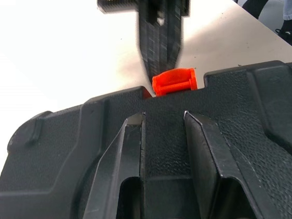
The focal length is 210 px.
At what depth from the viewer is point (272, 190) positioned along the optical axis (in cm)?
7.9

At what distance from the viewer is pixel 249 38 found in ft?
0.596

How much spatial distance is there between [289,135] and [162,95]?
63mm

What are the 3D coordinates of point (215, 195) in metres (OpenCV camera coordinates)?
(0.021, 0.026, 0.062)

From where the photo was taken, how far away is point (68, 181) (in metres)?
0.105

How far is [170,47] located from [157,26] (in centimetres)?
1.7

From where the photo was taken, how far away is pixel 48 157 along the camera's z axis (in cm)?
11.8

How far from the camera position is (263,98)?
3.84 inches

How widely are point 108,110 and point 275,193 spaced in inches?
3.53

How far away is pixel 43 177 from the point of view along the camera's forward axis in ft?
0.368

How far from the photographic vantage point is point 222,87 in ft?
0.351

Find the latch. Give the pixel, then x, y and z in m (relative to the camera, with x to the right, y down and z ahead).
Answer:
[174, 80], at (0.018, -0.018, 0.128)

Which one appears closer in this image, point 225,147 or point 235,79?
point 225,147

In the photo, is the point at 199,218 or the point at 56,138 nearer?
the point at 199,218

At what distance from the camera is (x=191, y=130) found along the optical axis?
0.293 ft

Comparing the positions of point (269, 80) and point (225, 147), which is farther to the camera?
point (269, 80)

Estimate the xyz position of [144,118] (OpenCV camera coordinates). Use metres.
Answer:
(-0.001, 0.004, 0.091)

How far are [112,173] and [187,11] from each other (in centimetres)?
12.5
